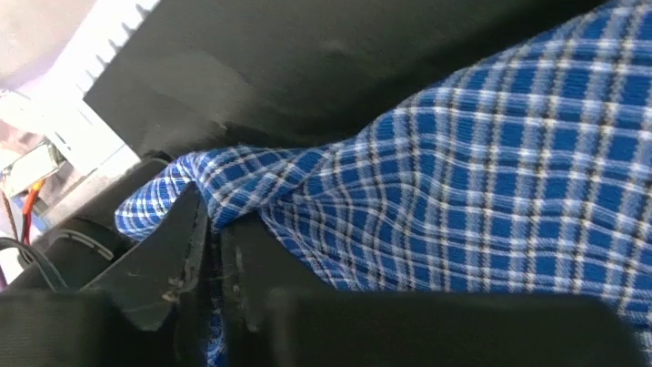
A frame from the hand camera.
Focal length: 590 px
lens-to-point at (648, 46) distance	10.4 centimeters
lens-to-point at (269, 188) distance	13.5 centimeters
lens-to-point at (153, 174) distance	21.3 centimeters
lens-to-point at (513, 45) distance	11.6 centimeters
